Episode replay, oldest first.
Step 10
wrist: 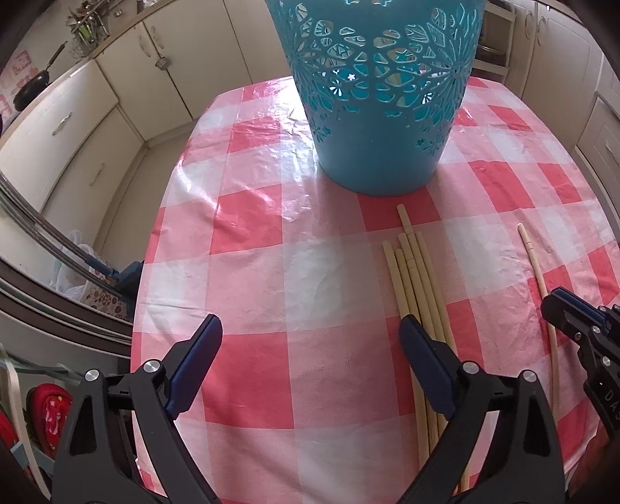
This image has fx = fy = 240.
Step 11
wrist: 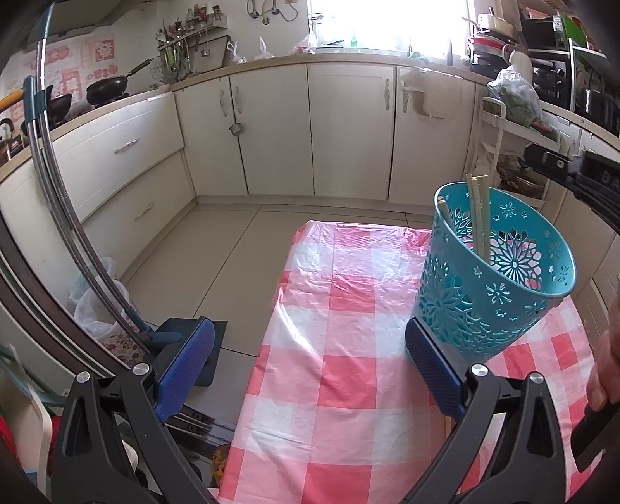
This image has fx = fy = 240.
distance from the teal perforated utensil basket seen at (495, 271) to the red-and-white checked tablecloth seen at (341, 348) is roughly 17.5 centimeters
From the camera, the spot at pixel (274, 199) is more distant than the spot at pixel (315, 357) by 104.2 centimeters.
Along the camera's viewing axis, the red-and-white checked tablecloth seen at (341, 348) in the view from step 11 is 23.2 centimeters out.
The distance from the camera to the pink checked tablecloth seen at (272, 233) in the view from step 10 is 16.2 centimeters.
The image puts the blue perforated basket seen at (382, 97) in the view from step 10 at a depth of 9.0 centimeters.
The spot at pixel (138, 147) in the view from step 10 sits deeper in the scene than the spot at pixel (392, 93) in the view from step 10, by 94.8 centimeters.
